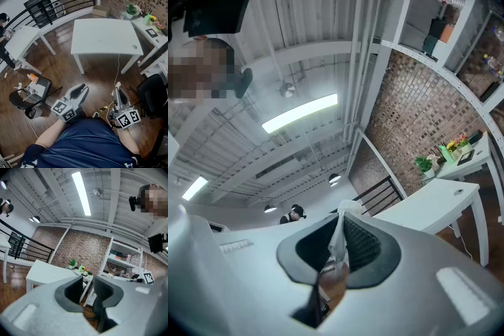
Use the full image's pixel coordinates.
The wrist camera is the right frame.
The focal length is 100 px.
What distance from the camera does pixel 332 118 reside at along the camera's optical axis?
236.5 centimetres

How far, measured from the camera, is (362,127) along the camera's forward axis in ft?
8.176

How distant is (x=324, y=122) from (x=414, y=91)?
2006 mm

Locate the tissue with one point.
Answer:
(339,239)

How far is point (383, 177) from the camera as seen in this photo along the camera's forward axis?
277.3 centimetres

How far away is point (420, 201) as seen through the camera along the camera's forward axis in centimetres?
58.6

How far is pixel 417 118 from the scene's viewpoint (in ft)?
3.474

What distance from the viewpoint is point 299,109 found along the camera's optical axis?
1.154 metres

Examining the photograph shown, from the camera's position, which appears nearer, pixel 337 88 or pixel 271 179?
pixel 337 88

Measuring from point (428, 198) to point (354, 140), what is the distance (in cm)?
278.9

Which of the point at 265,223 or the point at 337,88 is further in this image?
the point at 265,223

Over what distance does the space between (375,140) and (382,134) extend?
32.2 centimetres

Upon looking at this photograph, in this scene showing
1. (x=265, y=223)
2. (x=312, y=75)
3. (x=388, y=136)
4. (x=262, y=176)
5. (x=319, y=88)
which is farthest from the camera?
(x=265, y=223)

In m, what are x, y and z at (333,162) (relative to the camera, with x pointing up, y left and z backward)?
(0.257, 0.108, -4.513)

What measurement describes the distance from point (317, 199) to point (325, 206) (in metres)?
0.537

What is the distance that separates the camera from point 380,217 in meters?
0.822

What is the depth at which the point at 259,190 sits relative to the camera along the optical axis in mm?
3417

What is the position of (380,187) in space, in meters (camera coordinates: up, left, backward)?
(-0.700, -1.536, -3.161)
